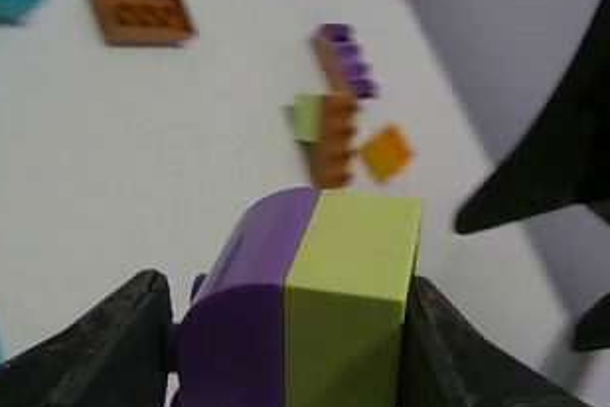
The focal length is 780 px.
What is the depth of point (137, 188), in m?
0.41
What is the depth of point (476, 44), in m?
0.78
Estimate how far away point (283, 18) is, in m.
0.58
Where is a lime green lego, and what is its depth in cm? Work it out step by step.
Pixel: (354, 265)
Edges: (284, 305), (404, 321)
Apparent size = sqrt((404 - 284)^2 + (321 - 305)^2) = 121 px
Actual size: about 1.9 cm
Distance = focal length * actual size / apparent size = 780 * 1.9 / 121 = 12.2 cm
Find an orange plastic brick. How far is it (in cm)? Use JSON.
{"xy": [135, 14], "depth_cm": 44.4}
